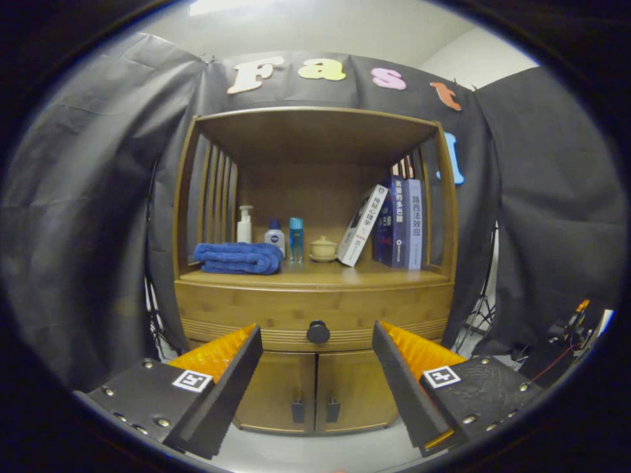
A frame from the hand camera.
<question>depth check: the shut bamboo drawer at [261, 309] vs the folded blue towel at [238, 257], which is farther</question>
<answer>the folded blue towel</answer>
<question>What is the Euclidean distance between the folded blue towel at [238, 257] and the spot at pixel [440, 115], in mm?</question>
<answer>1132 millimeters</answer>
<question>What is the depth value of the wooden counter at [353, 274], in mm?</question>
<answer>445 millimeters</answer>
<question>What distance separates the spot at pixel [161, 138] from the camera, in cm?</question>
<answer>60.3 centimeters</answer>
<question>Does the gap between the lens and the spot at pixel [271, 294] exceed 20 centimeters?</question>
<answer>yes</answer>
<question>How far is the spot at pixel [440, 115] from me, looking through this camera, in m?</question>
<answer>0.775 meters</answer>
